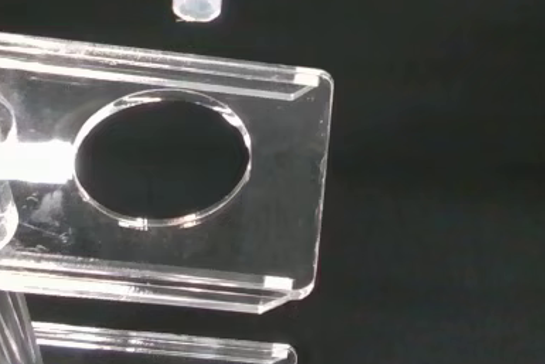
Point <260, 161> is 0.19m above the table.
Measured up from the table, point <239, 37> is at 0.00m.
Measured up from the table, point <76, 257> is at 0.18m.
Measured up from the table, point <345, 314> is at 0.00m.
